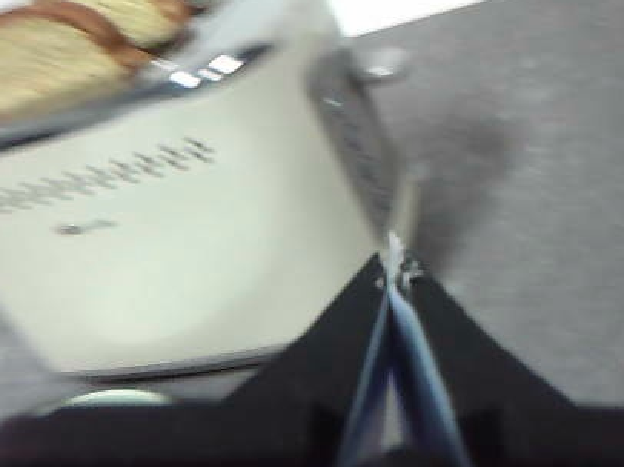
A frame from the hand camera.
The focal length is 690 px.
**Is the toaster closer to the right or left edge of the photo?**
left

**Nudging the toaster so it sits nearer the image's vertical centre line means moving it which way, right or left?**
right

